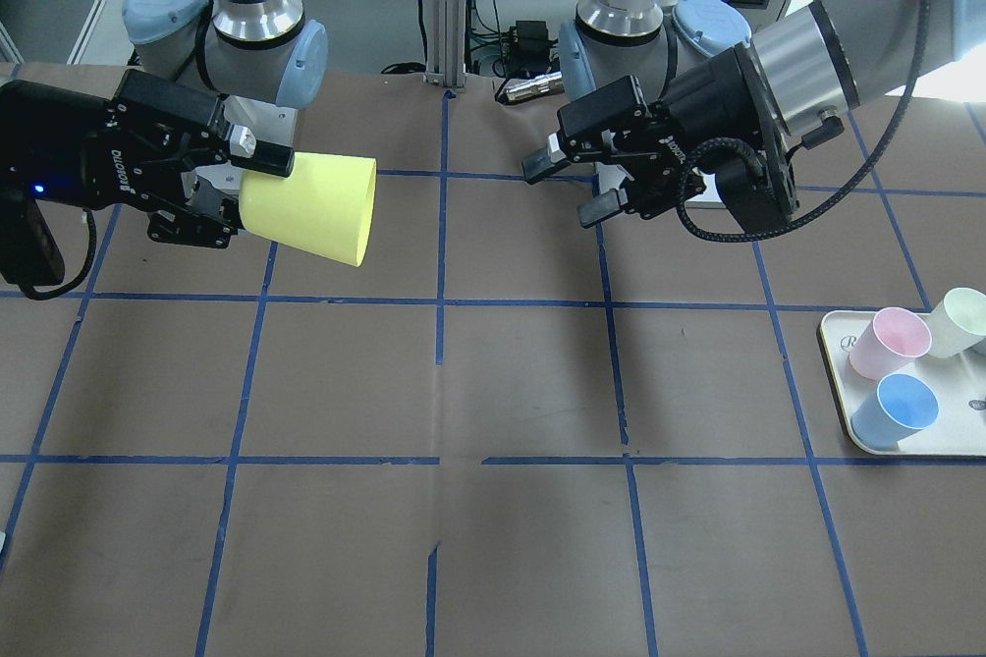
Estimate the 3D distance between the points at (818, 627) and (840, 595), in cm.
5.0
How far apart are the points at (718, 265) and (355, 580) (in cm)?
68.2
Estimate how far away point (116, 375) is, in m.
0.894
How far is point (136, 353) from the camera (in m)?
0.906
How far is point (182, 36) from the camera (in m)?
0.898
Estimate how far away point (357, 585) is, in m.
0.773
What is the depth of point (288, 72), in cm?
89.6
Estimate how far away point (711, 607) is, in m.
0.777
